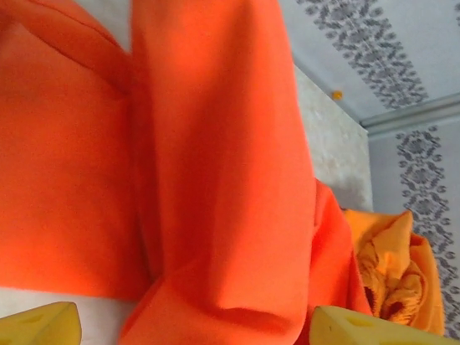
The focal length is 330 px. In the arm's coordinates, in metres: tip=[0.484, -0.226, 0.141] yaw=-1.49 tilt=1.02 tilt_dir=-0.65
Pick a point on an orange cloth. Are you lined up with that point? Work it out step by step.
Orange cloth: pixel (396, 258)
Where the gripper would land if lowered vertically: (29, 299)
Error right in the picture ≈ 0.352 m
Error up in the picture ≈ 0.033 m
Picture right, in the arm's axes = (cos(yaw), sin(yaw)) = (cos(-1.49), sin(-1.49)) = (0.081, -0.997)
Picture up, in the arm's axes = (-sin(yaw), cos(yaw)) = (0.997, 0.081)
Move = error right × picture right + error up × picture up = 0.352 × (0.081, -0.997) + 0.033 × (0.997, 0.081) = (0.061, -0.348) m
Goal = tip + move = (0.484, -0.226) + (0.061, -0.348) = (0.545, -0.574) m
Distance to move = √(0.061² + (-0.348)²) = 0.353 m
Lined up (within 0.02 m)? 0.353 ≥ 0.02, so no
